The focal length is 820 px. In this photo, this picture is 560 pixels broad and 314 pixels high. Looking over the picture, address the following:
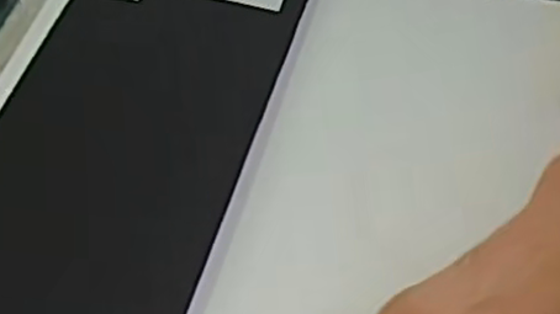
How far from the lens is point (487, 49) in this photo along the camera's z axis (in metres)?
0.47

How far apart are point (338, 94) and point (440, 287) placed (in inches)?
7.34

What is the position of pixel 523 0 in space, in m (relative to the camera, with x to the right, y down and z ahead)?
(0.140, -0.091, 0.489)

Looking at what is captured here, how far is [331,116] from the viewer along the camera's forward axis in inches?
17.60

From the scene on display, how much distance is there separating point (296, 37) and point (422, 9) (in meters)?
0.08

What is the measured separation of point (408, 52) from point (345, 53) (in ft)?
0.12

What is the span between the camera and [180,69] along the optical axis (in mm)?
507

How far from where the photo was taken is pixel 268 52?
0.49m

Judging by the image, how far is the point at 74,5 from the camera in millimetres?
483

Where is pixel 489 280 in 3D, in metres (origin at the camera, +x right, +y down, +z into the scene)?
(0.067, 0.040, 0.274)

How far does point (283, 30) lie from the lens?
0.48 metres

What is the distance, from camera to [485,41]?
0.48 metres

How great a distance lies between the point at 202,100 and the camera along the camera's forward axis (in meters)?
0.52

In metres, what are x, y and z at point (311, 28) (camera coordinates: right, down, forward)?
(0.018, -0.075, 0.479)

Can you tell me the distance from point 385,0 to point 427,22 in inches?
1.11

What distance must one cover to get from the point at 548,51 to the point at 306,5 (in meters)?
0.14

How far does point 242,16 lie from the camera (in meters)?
0.48

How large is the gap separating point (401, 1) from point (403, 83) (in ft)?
0.20
